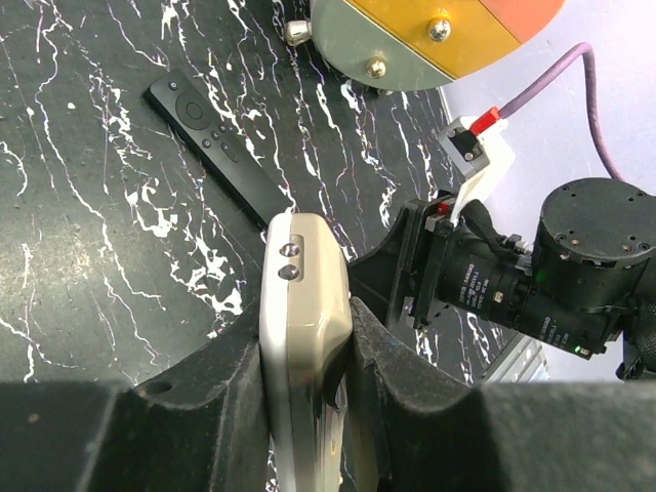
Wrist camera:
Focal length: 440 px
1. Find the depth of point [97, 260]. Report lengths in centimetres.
29.4 centimetres
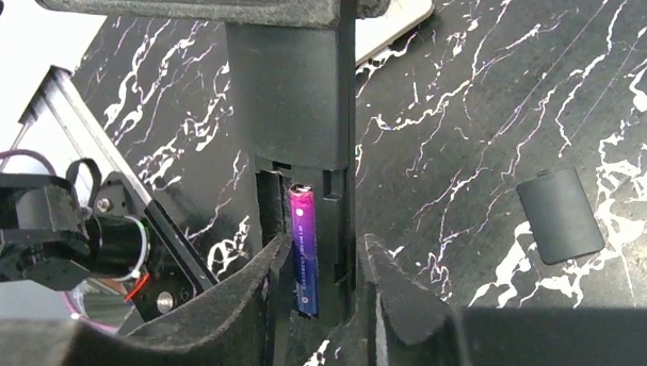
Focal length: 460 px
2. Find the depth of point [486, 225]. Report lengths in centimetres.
31.4 centimetres
